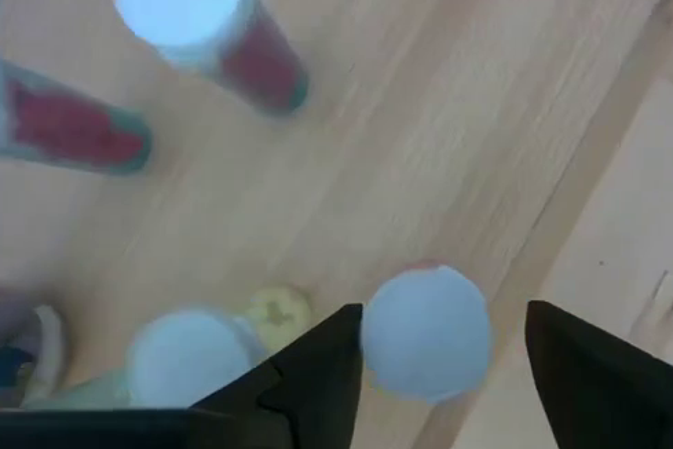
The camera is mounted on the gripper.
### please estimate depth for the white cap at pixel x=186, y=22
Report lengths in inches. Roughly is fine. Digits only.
3

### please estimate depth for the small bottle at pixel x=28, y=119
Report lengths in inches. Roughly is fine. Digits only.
4

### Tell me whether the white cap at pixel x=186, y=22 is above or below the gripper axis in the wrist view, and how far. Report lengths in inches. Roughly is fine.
3 up

